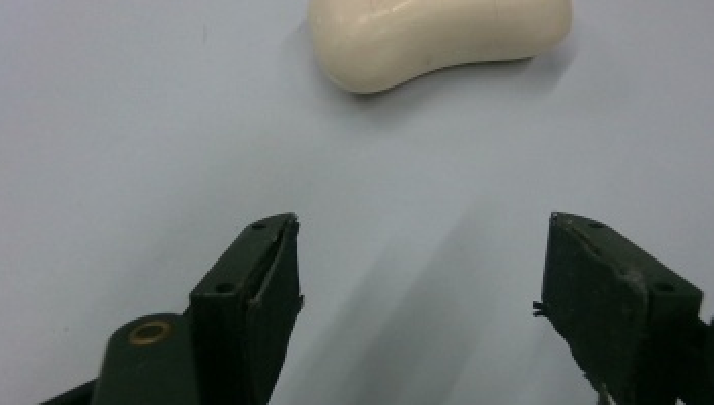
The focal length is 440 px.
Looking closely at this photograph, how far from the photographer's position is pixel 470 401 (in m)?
0.119

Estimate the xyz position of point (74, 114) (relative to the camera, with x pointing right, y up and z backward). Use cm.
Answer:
(-10.6, 3.3, -17.3)

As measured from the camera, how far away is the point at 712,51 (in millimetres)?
165

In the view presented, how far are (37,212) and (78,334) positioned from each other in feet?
0.157

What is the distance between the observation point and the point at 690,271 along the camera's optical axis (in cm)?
12.9

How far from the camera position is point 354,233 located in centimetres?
14.3

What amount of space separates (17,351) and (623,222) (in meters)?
0.191

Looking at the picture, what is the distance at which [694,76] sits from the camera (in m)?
0.161

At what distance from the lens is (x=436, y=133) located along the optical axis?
0.516ft

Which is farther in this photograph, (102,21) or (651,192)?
(102,21)

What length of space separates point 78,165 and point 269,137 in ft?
0.224

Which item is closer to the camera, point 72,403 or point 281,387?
point 72,403

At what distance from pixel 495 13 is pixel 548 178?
0.191 ft

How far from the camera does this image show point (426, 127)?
0.521ft

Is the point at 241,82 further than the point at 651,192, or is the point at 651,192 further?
the point at 241,82

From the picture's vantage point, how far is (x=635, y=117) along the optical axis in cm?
15.4

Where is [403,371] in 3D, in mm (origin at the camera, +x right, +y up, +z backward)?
(13, -48, -124)

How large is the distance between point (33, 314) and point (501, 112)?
0.167 meters

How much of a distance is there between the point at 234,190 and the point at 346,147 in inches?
1.62

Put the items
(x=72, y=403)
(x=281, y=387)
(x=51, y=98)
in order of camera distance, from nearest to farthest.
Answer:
(x=72, y=403), (x=281, y=387), (x=51, y=98)

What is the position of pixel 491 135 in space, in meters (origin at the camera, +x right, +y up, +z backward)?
(0.048, 0.024, -0.155)

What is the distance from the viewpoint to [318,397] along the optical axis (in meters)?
0.123

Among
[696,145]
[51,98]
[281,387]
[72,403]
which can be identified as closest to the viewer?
[72,403]
